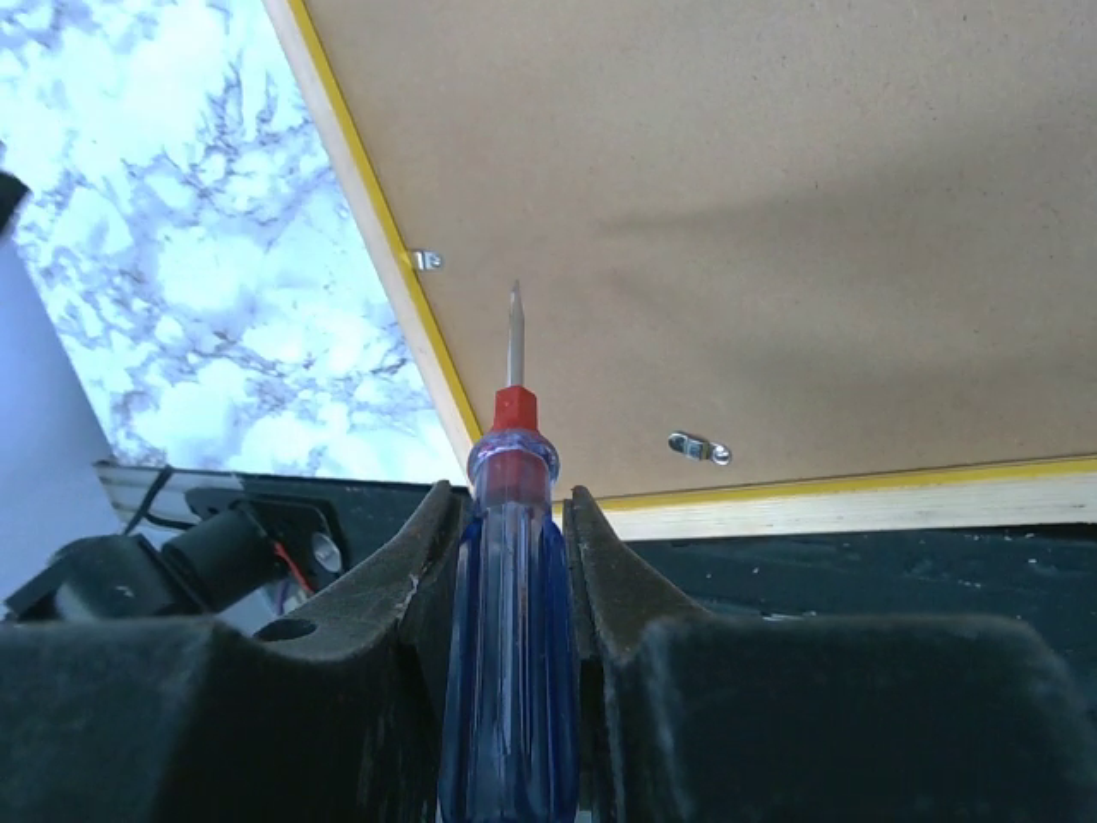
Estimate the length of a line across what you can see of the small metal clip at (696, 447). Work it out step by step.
Real size ≈ 2.4 cm
Opposite edges: (668, 438), (730, 459)
Size in the image = √((730 - 668)² + (459 - 438)²) = 65 px
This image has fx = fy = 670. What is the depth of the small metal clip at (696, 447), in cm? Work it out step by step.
Depth = focal length · real size / size in the image = 670 · 2.4 / 65 = 24.7 cm
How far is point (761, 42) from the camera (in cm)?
18.7
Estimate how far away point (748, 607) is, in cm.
28.0
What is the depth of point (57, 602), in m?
0.389
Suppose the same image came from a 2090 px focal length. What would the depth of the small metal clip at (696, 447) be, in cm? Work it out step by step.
Depth = focal length · real size / size in the image = 2090 · 2.4 / 65 = 77.2 cm
